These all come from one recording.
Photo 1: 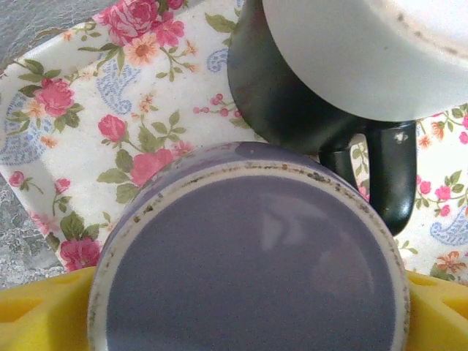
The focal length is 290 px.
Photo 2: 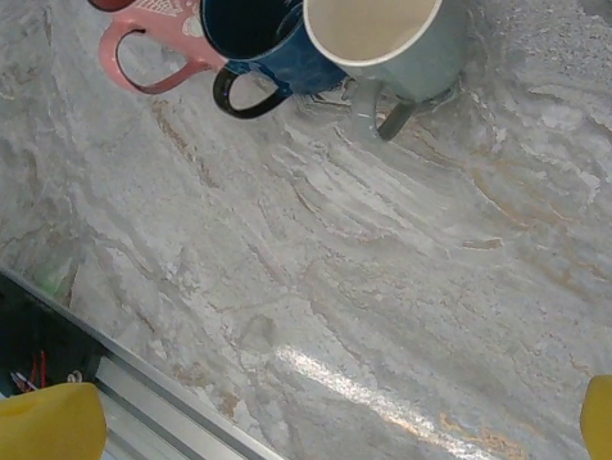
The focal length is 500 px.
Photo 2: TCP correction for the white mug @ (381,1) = Right: 2.6 centimeters, up: 5.9 centimeters.
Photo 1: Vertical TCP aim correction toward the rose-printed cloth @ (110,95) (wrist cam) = Up.
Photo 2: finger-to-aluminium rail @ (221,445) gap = 34.5 centimeters.
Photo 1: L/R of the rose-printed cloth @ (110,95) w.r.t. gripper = Left.
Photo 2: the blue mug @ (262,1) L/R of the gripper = Left.
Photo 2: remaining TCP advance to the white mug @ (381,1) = 25.1 centimeters.
